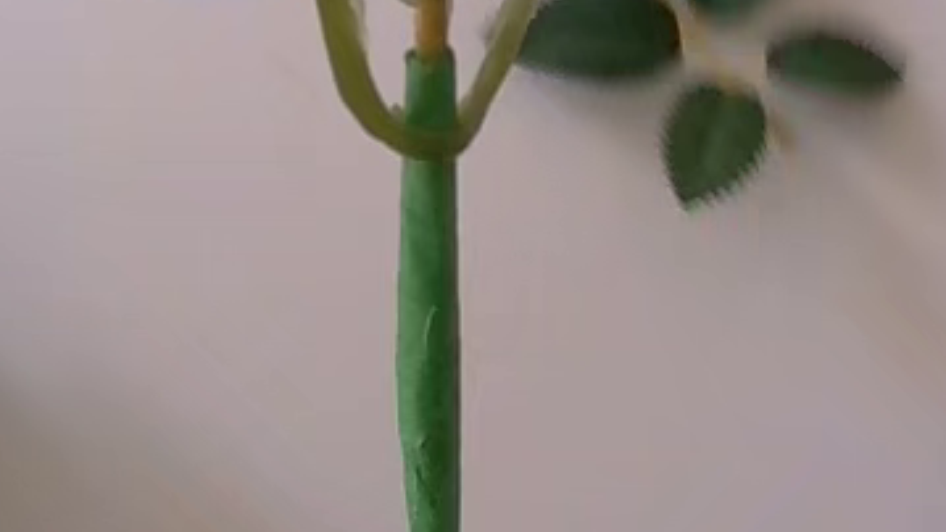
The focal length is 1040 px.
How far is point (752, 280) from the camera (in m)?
0.32
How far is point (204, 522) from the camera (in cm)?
31.2
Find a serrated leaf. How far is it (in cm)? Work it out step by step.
Pixel: (707, 138)
Opposite edges: (715, 85), (715, 196)
Span in pixels = 196 - 85 = 111 px
Real span ~ 3.4 cm
Depth = focal length * real span / span in pixels = 1040 * 3.4 / 111 = 31.9 cm
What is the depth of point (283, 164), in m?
0.32
